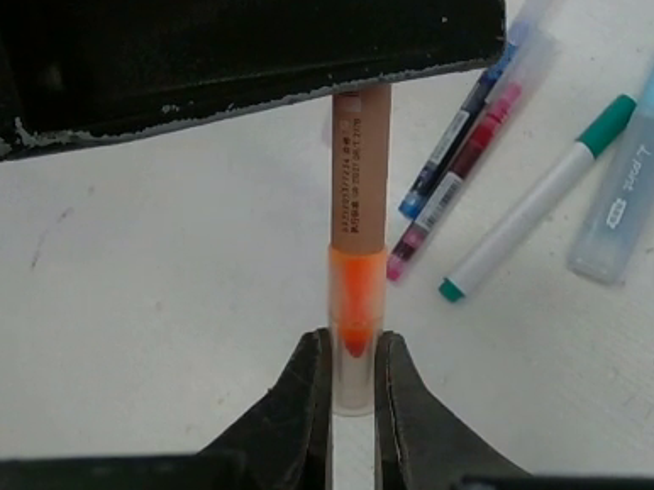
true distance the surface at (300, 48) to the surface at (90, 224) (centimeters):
32.4
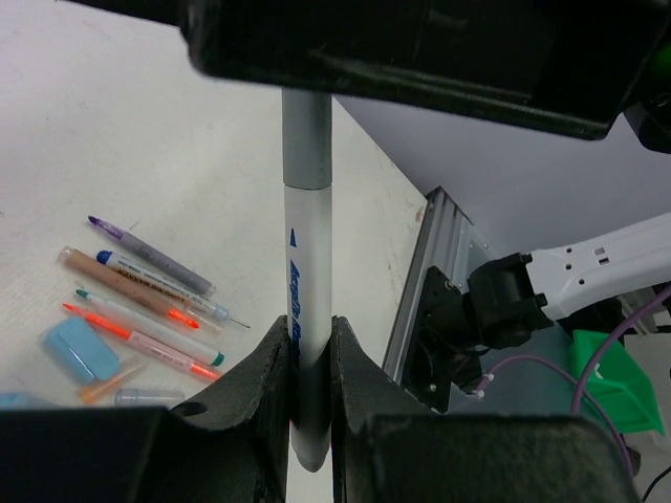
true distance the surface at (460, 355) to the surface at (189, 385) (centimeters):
33.3
